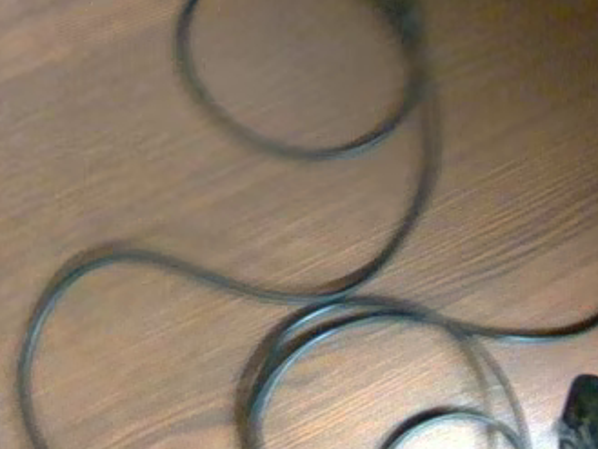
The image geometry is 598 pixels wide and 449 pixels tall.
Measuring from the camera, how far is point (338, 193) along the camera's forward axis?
16.63 inches

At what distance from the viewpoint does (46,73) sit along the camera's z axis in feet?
1.346

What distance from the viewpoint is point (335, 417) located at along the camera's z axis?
1.269 feet

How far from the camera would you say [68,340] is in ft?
1.222

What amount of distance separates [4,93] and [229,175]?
16.8cm

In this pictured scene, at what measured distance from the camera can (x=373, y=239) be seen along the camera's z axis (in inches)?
16.47

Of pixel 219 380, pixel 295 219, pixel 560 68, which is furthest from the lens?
pixel 560 68

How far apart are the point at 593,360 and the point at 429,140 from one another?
0.193 meters

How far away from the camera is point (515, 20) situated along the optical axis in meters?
0.480

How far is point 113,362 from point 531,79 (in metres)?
0.377

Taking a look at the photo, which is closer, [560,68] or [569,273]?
[569,273]

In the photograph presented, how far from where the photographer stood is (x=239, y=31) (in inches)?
17.31

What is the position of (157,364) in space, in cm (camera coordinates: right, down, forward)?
(-9.0, 8.9, 37.7)

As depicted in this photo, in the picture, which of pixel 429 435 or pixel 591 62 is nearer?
pixel 429 435

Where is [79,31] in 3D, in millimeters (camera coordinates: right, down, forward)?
(-162, -142, 421)

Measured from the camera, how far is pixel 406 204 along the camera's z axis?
1.405 ft

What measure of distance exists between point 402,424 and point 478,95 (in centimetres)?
25.0

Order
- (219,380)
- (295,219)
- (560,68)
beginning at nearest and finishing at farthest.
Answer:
(219,380)
(295,219)
(560,68)

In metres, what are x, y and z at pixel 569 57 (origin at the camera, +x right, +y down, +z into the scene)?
(0.221, -0.137, 0.480)

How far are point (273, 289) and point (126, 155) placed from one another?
0.138 metres

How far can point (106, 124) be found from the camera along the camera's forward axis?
0.408 m

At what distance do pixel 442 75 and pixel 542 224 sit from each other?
0.136 m

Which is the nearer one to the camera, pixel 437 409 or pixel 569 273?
pixel 437 409
